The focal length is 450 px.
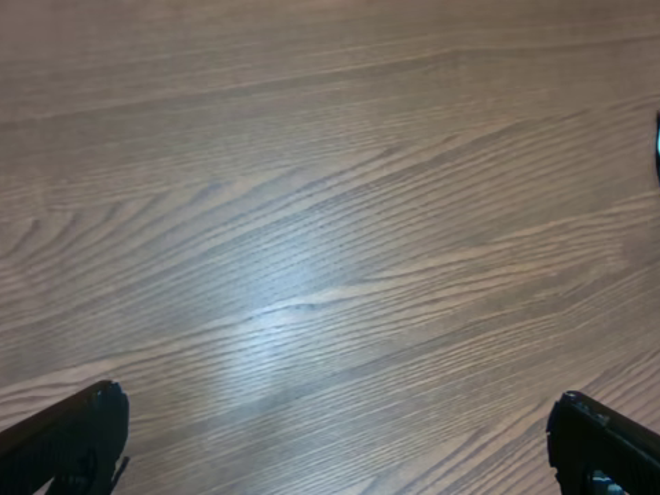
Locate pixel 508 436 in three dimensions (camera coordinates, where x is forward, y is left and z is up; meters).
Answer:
(0.411, -0.167, -0.177)

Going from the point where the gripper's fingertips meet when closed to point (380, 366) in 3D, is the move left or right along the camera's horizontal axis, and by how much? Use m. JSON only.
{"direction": "right", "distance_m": 0.044}

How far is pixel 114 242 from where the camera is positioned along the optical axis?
1.231ft

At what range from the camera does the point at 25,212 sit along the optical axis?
36.6cm

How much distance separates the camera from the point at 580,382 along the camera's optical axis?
442 millimetres

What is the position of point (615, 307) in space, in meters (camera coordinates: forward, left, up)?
(0.473, -0.310, -0.065)

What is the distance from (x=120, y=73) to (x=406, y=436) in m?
0.417

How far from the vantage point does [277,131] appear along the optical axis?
1.420 feet

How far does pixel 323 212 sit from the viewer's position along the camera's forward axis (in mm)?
424

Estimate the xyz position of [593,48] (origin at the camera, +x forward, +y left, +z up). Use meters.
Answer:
(0.561, -0.338, 0.255)

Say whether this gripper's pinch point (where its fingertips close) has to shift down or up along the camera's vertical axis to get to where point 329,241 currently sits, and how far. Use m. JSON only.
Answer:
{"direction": "up", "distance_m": 0.040}

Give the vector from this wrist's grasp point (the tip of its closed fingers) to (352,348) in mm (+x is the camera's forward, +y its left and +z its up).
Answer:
(303, -19, -56)

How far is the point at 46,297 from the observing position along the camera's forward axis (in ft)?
1.161

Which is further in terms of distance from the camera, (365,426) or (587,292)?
(587,292)

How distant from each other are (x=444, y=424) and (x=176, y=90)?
0.395 m

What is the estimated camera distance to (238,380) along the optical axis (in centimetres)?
37.0

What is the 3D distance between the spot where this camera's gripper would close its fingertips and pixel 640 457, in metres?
0.054

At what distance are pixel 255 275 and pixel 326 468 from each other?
17.3cm

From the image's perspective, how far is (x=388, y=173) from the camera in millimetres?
449

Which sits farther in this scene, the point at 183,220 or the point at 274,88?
the point at 274,88

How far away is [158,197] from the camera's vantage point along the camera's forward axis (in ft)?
1.288

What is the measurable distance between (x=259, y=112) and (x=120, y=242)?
0.176 metres

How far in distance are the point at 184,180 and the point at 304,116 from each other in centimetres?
13.3

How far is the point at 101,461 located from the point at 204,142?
0.362 m

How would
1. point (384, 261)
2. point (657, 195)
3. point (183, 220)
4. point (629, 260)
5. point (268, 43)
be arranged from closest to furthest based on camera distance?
point (183, 220) → point (384, 261) → point (268, 43) → point (629, 260) → point (657, 195)

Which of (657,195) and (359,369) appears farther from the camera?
(657,195)

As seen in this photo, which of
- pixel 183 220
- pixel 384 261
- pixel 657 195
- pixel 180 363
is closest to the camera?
pixel 180 363
